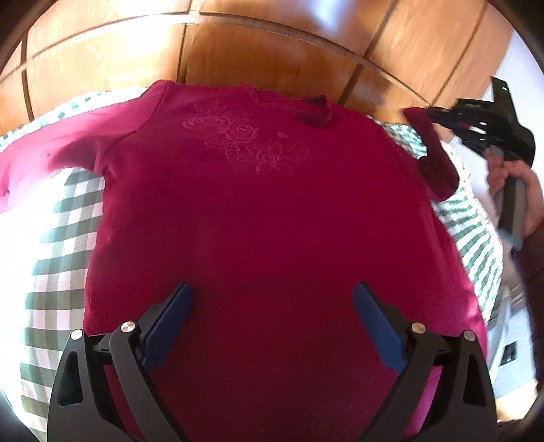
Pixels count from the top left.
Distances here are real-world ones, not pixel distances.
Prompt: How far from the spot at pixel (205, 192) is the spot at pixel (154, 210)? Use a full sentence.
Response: The vector from the spot at pixel (154, 210) to the spot at pixel (205, 192) has a length of 3.9 centimeters.

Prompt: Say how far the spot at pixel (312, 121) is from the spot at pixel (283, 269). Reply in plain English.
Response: Straight-line distance, the spot at pixel (312, 121) to the spot at pixel (283, 269): 20.3 centimeters.

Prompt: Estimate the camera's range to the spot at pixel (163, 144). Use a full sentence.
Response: By my estimate, the spot at pixel (163, 144) is 15.6 centimeters from the camera.

